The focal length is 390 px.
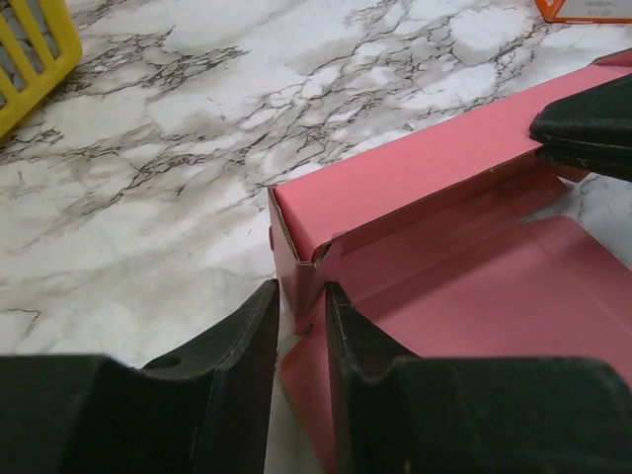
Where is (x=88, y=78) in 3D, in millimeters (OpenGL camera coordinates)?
(-142, 101, -235)

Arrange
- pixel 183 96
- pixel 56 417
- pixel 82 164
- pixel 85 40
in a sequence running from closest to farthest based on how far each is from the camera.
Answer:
pixel 56 417, pixel 82 164, pixel 183 96, pixel 85 40

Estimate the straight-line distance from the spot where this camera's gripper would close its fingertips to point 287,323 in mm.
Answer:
26

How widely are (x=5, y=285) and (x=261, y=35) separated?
0.686ft

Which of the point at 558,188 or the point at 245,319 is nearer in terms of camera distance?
the point at 245,319

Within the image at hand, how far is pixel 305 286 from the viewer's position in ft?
0.399

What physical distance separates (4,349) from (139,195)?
0.287 ft

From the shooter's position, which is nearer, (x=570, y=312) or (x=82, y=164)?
(x=570, y=312)

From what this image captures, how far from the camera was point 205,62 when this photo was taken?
0.805 feet

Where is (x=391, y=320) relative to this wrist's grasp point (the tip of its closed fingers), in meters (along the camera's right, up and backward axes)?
(0.038, -0.015, -0.019)

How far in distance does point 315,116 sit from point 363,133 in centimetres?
3.1

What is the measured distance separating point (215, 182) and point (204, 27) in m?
0.133

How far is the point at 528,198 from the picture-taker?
7.89 inches

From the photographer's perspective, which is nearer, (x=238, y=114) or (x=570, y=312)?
(x=570, y=312)

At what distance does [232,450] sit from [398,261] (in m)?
0.128

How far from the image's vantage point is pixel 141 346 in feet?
0.531

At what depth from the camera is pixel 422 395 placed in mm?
31

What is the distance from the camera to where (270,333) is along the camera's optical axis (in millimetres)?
113

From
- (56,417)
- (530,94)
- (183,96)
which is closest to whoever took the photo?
(56,417)

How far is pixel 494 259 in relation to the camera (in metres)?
0.183

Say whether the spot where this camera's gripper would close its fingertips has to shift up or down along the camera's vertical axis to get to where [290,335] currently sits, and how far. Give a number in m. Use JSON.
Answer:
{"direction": "down", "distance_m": 0.021}

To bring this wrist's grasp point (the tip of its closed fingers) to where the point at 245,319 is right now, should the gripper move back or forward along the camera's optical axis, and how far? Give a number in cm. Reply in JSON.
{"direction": "back", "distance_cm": 4.7}

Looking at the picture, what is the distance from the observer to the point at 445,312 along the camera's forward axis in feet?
0.559

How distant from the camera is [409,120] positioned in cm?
22.7

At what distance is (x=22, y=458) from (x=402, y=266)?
164 mm

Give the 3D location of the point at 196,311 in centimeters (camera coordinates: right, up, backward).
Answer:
(-5.4, -3.1, -17.0)

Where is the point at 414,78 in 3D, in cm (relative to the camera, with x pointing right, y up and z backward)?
(6.1, 10.4, -24.4)
